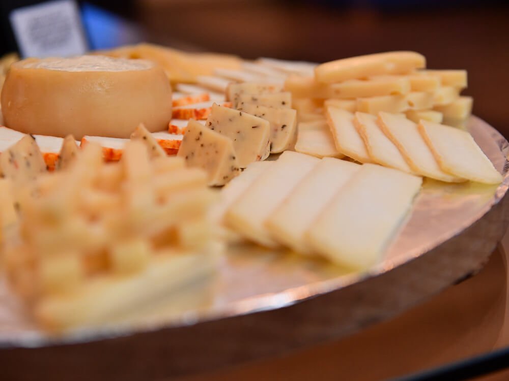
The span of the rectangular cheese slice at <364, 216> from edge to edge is 0.031 meters.
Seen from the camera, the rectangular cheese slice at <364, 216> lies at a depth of 0.348 meters.
